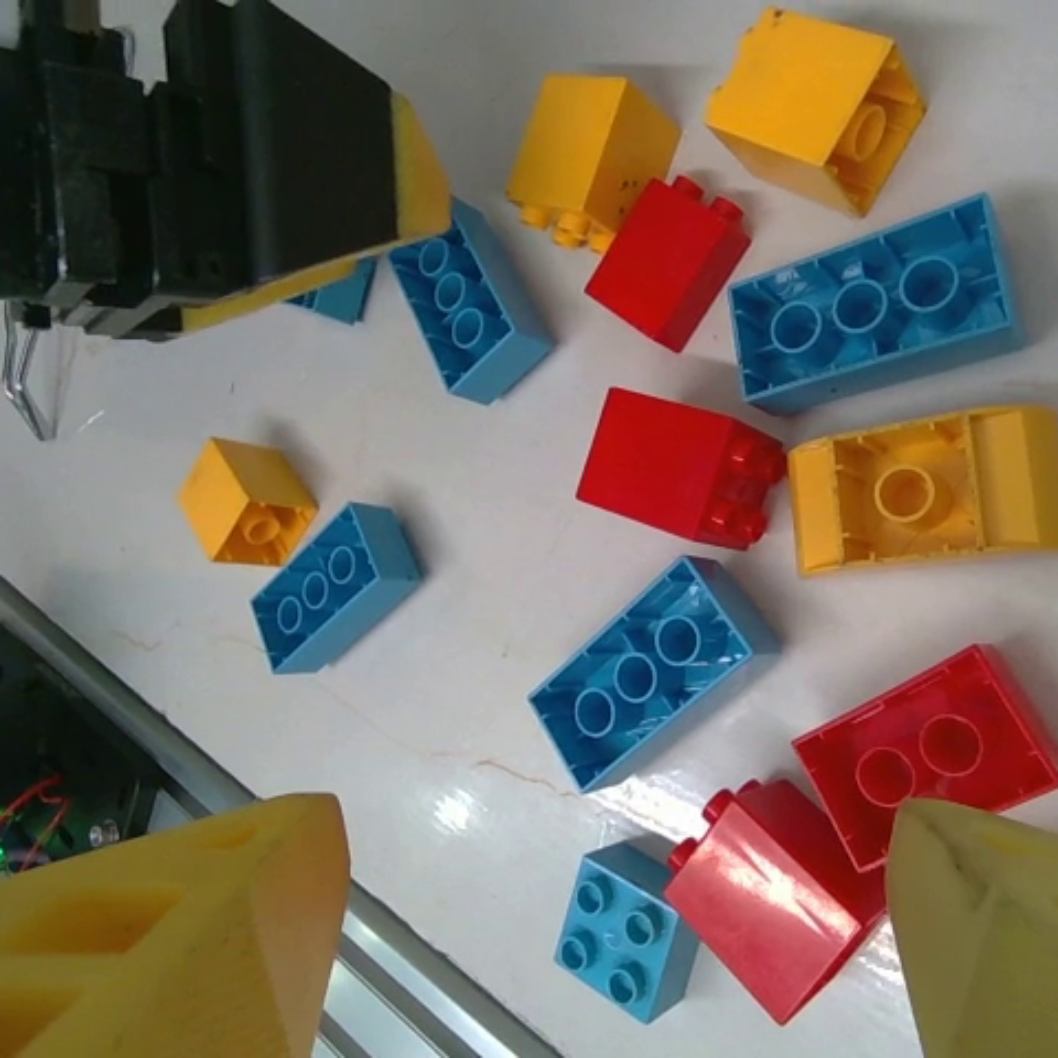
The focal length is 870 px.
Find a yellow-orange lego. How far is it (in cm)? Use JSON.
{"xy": [598, 142], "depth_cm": 24.0}
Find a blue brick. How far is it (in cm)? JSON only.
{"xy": [907, 303], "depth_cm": 19.6}
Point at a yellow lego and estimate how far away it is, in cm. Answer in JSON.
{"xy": [818, 109], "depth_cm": 20.4}
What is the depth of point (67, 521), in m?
0.455
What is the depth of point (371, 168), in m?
0.203
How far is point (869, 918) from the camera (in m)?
0.183
